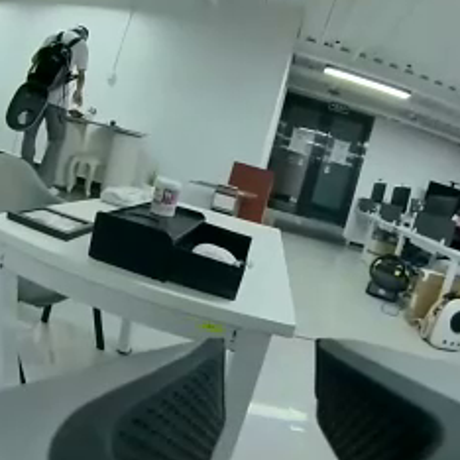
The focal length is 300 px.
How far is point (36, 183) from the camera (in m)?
1.08
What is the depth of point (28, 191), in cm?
103.0
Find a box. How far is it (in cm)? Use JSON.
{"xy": [168, 244], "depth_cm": 45.6}
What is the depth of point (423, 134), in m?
4.67
